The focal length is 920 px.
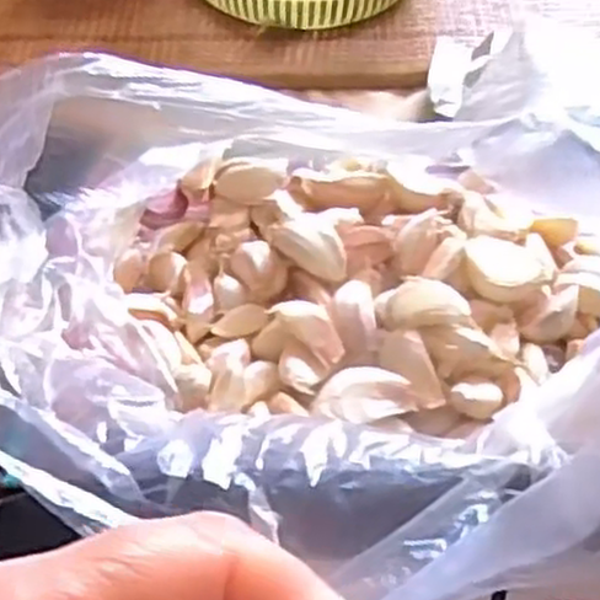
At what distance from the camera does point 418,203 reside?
1.261ft

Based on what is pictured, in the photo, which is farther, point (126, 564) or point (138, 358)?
point (138, 358)

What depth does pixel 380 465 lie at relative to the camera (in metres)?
0.235

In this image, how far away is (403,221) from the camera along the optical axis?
371mm

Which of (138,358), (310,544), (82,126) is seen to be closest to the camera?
(310,544)

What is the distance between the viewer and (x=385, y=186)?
383 mm

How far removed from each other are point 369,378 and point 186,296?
0.268 ft

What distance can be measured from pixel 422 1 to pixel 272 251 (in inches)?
8.99

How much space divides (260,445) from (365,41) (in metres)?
0.311

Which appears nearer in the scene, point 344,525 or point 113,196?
point 344,525

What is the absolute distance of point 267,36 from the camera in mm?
498

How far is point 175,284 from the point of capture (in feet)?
1.197

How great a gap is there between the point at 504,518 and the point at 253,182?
211 mm

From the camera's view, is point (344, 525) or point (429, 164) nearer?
point (344, 525)

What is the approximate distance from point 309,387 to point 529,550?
13.2cm

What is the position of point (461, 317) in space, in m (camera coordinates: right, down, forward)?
(0.059, 0.006, 0.343)

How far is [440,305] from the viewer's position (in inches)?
13.43

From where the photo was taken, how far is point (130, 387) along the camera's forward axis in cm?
29.1

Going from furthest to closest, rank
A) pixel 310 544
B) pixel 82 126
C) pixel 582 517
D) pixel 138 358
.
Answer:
pixel 82 126 > pixel 138 358 > pixel 310 544 > pixel 582 517

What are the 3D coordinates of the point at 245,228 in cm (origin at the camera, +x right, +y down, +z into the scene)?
(-2.3, -3.0, 38.3)

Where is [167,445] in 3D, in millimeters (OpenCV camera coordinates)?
(-36, 39, 246)

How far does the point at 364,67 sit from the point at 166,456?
296 millimetres

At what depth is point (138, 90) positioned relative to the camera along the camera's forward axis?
303 mm
